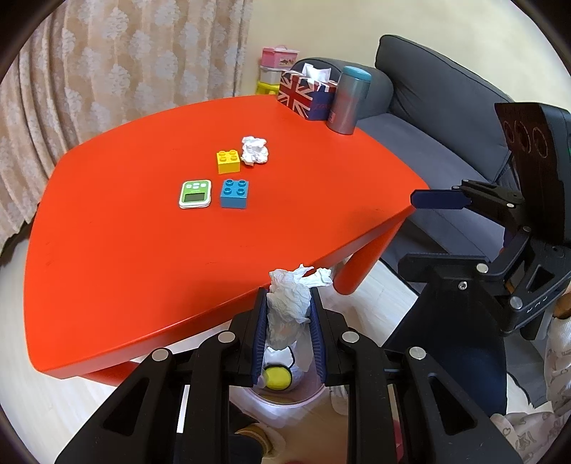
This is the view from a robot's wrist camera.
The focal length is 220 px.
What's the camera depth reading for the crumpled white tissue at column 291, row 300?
10.7 centimetres
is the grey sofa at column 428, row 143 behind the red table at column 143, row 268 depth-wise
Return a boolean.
true
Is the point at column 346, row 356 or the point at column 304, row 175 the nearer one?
the point at column 346, row 356
